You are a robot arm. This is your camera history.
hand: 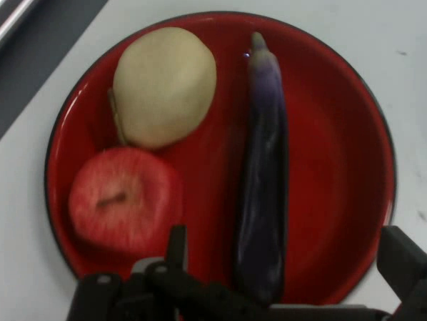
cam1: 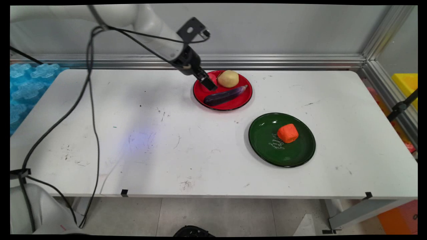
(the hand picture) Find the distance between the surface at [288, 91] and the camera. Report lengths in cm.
34.8 centimetres
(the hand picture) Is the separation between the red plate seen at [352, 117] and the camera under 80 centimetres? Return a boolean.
true
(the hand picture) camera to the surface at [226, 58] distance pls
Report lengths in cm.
35.5 centimetres
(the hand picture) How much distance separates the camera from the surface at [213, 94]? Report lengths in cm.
32.4 centimetres
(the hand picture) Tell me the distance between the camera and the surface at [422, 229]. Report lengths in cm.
31.3 centimetres
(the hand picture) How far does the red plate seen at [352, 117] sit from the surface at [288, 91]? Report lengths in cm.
5.5 centimetres
